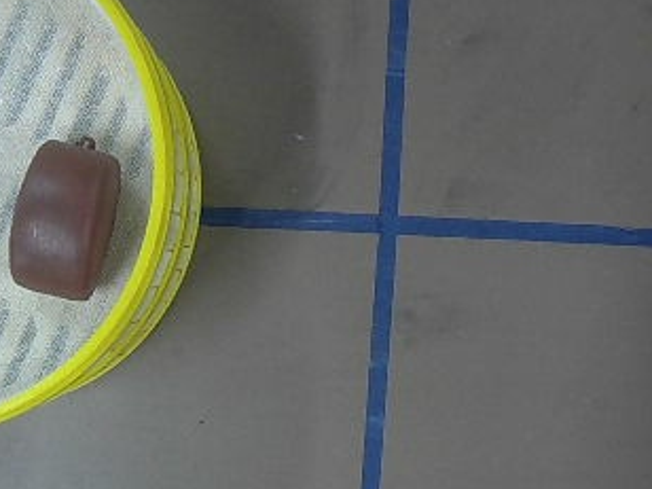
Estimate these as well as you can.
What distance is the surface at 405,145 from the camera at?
513 millimetres

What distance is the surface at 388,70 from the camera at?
512 millimetres

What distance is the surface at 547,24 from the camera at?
515 millimetres

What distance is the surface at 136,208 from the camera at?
422 millimetres

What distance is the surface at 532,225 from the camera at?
516 millimetres

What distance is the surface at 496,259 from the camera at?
516 millimetres

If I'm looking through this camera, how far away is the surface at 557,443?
519 millimetres

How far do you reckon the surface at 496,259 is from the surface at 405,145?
76 millimetres

